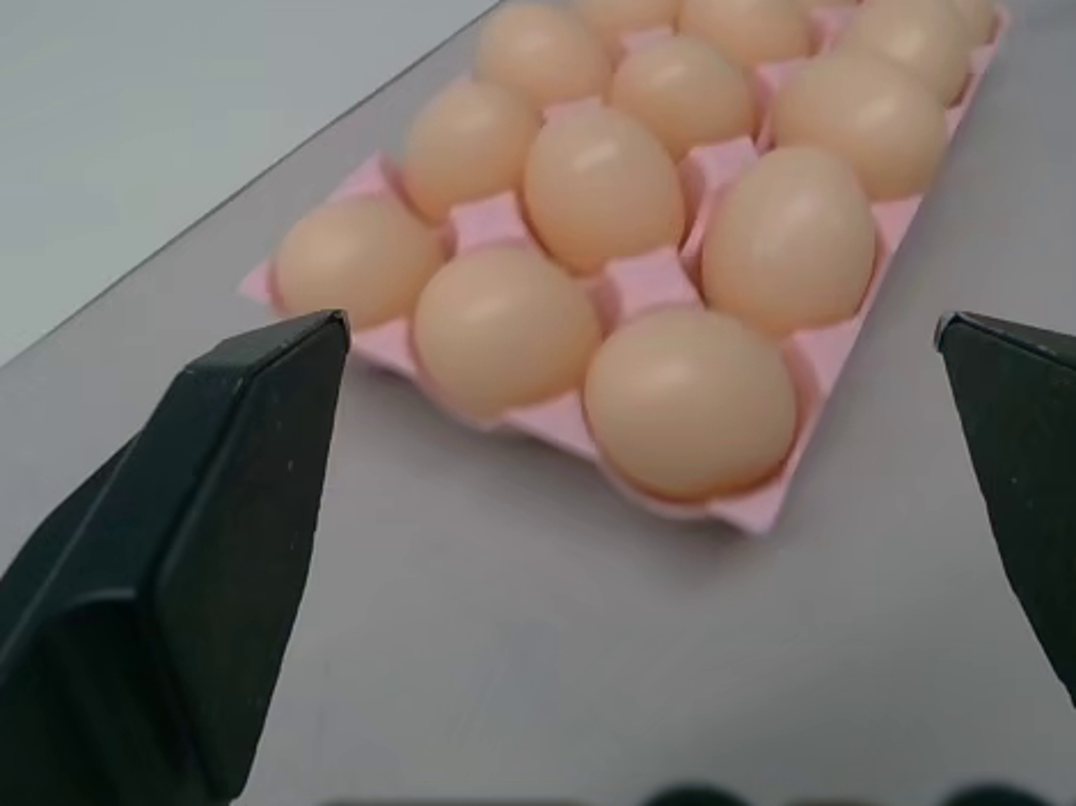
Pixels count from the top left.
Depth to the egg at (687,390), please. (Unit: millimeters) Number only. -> 170
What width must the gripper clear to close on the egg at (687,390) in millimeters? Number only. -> 42
